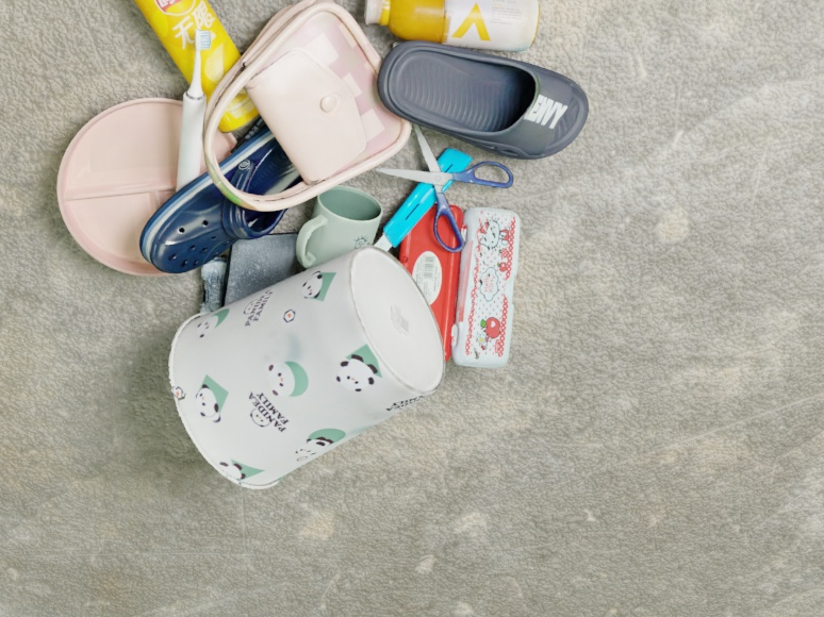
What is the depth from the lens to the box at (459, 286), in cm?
122.1
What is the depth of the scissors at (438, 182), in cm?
117.9
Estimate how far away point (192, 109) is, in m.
1.087
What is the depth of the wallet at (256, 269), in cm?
126.0
